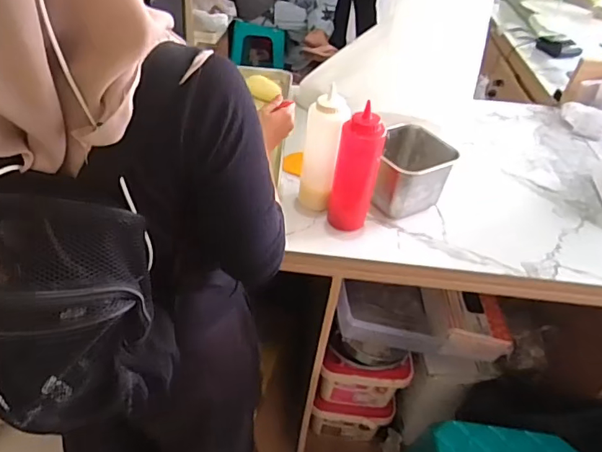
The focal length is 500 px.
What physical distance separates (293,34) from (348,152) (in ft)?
6.962

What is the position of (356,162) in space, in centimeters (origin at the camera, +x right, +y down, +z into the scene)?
(8.1, -9.9, 78.5)

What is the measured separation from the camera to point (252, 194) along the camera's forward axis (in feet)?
1.763

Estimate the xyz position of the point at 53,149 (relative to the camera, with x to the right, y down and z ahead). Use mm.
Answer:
(-237, -72, 443)

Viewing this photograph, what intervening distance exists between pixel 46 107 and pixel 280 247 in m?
0.325

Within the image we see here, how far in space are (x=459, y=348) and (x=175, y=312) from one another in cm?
67.3

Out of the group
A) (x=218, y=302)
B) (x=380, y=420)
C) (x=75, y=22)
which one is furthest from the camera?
(x=380, y=420)

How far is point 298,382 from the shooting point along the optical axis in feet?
4.162

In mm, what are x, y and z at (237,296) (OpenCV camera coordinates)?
(-100, 107, 757)

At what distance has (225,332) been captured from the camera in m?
0.747

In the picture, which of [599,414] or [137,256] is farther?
[599,414]

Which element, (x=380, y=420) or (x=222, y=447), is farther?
(x=380, y=420)

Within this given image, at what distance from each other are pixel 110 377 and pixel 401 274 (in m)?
0.463

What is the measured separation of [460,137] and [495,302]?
0.361m

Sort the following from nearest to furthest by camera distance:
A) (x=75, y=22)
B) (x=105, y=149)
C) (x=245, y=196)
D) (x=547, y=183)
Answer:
(x=75, y=22)
(x=105, y=149)
(x=245, y=196)
(x=547, y=183)

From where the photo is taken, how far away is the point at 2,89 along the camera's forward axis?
378 millimetres

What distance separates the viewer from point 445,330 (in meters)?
1.074

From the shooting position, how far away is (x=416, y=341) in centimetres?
103.8

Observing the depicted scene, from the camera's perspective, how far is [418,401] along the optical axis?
4.067 ft

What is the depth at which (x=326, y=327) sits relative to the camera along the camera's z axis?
93.7 centimetres

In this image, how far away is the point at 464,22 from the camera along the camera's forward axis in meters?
1.078

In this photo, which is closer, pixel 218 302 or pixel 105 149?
pixel 105 149

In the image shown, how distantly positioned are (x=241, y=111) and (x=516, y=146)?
86.7 cm
